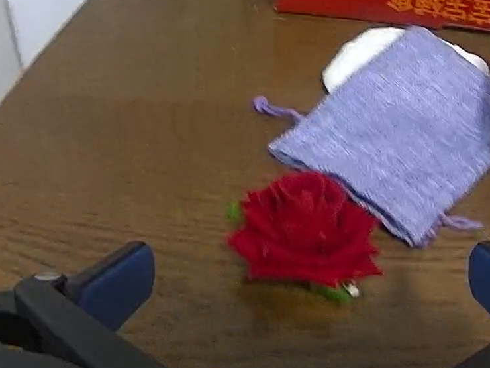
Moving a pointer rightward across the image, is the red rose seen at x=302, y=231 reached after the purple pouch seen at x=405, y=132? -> no
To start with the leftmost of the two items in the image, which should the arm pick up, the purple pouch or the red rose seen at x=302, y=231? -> the red rose
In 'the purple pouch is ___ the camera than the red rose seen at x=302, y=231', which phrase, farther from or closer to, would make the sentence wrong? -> closer to
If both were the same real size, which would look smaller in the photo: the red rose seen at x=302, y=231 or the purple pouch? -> the purple pouch
